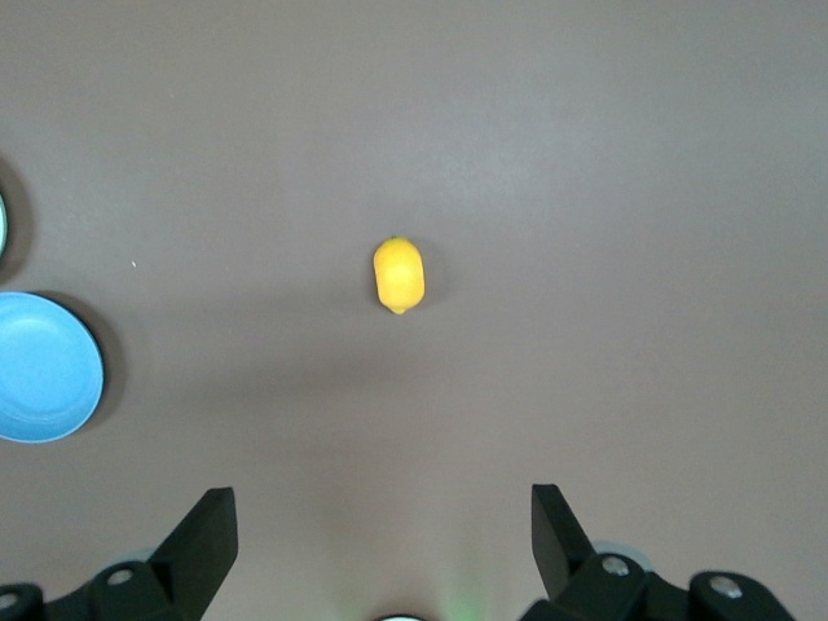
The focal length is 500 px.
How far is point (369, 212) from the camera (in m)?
0.62
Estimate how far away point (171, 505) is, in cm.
69.5
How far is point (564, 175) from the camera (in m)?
0.61
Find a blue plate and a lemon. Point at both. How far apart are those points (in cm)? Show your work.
Blue plate: pixel (49, 356), depth: about 64.5 cm
Lemon: pixel (397, 261), depth: about 57.8 cm
Gap in the image plane: about 47.0 cm
Depth gap = 64.5 - 57.8 = 6.7 cm
Distance = sqrt(gap in the image plane^2 + depth gap^2) = sqrt(47.0^2 + 6.7^2) = 47.5 cm
